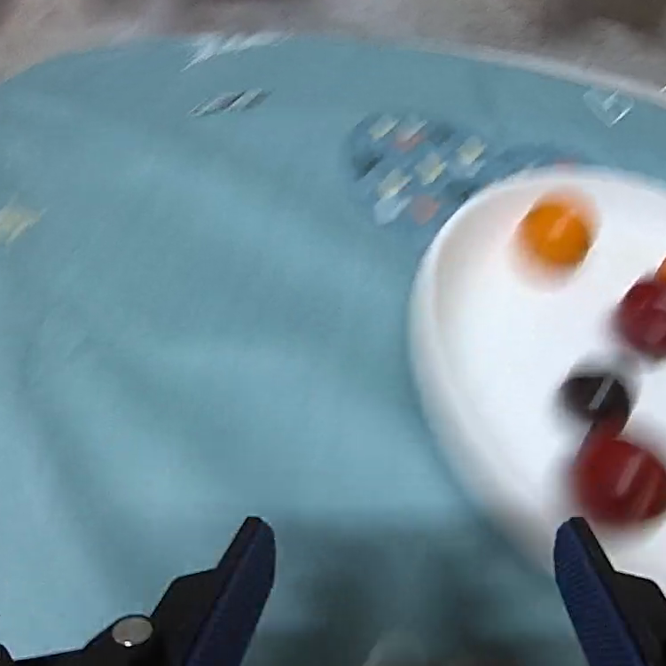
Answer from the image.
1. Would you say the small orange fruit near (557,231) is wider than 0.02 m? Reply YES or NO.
YES.
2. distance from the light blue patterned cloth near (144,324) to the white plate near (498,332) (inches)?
6.5 in.
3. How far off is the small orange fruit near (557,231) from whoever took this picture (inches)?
10.2 in.
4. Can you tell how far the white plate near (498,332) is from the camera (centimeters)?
24.8 cm.
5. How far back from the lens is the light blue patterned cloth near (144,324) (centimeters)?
23.0 cm.
